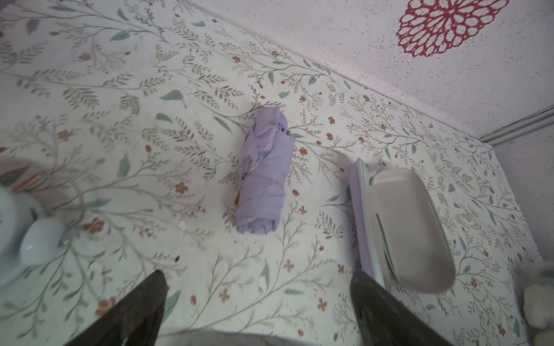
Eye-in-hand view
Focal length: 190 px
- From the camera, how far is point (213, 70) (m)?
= 0.322
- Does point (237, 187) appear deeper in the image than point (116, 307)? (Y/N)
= Y
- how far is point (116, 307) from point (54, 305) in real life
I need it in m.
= 0.174
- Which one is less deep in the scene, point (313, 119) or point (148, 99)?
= point (148, 99)
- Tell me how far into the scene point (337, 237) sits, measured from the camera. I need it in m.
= 0.283
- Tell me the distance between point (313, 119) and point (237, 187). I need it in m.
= 0.193
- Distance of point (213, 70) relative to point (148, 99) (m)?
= 0.113
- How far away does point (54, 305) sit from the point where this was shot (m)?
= 0.168
